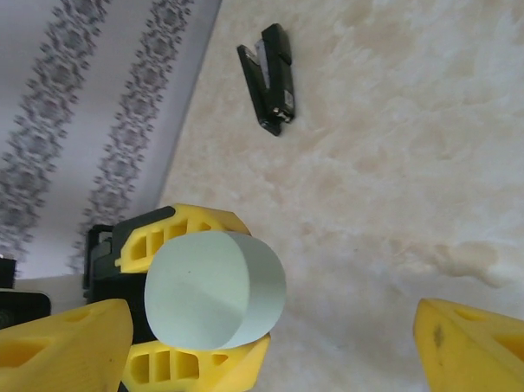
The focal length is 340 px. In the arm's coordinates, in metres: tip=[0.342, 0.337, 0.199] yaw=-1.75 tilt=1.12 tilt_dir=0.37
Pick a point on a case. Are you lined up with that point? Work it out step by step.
Case: pixel (215, 290)
Going straight down, the gripper lands at: (493, 326)
Offset right in the picture ≈ -0.023 m
Offset up in the picture ≈ 0.010 m
Picture right, in the arm's axes = (cos(yaw), sin(yaw)) = (cos(-1.75), sin(-1.75)) = (-0.178, -0.984)
Picture up, in the arm's axes = (-sin(yaw), cos(yaw)) = (0.984, -0.178)
Move = offset right × picture right + offset up × picture up = -0.023 × (-0.178, -0.984) + 0.010 × (0.984, -0.178) = (0.014, 0.021) m
Goal = tip + move = (0.342, 0.337) + (0.014, 0.021) = (0.356, 0.358) m
Distance to move = √(0.014² + 0.021²) = 0.025 m
Lined up (within 0.02 m)? 0.025 ≥ 0.02, so no
